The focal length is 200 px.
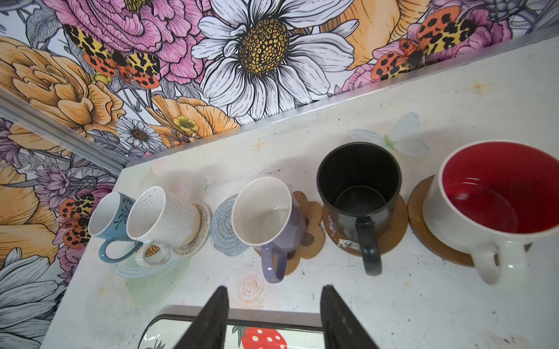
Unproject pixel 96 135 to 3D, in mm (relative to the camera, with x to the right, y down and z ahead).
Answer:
(-539, -142, 596)

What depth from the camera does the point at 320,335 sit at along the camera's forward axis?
0.757 ft

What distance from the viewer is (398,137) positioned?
0.31 metres

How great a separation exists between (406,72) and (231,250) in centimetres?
46.3

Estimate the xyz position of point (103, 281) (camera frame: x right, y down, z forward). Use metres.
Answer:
(-0.398, 0.210, 0.455)

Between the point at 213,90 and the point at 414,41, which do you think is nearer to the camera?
the point at 414,41

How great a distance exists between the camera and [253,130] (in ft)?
1.54

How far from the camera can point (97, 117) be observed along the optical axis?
1.737 feet

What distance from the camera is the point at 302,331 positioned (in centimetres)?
24.0

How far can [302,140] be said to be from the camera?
1.289ft

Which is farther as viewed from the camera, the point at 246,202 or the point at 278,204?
the point at 278,204

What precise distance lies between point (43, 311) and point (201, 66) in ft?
2.27

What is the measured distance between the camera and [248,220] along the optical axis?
0.956ft

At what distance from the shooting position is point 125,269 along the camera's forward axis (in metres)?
0.44

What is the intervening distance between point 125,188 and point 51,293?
303 millimetres

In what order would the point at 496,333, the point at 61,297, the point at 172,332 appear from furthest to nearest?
the point at 61,297
the point at 172,332
the point at 496,333

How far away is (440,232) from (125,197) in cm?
49.7

